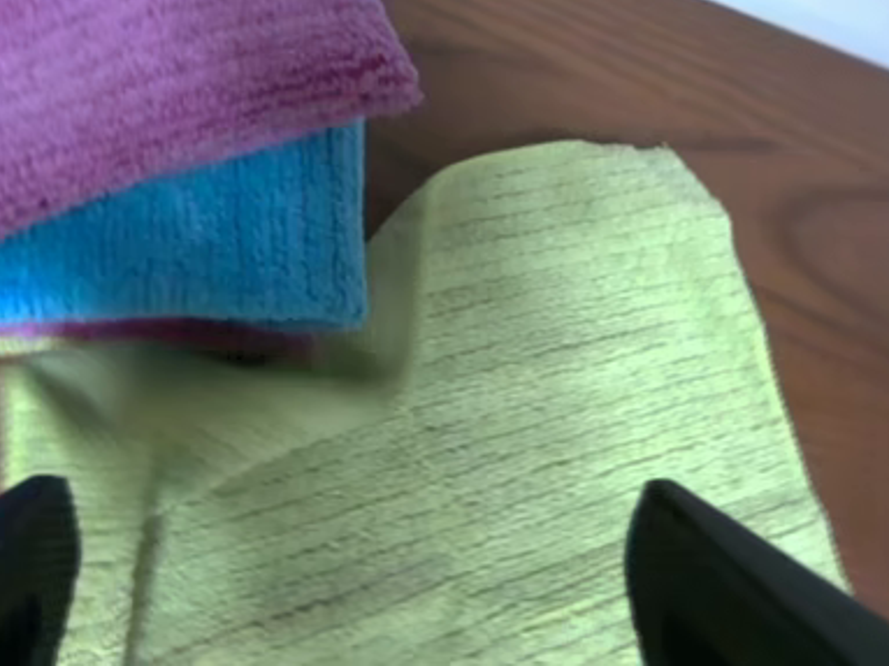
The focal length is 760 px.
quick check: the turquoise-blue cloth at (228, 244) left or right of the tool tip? left
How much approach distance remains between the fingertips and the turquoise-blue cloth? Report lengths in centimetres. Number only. 8.1
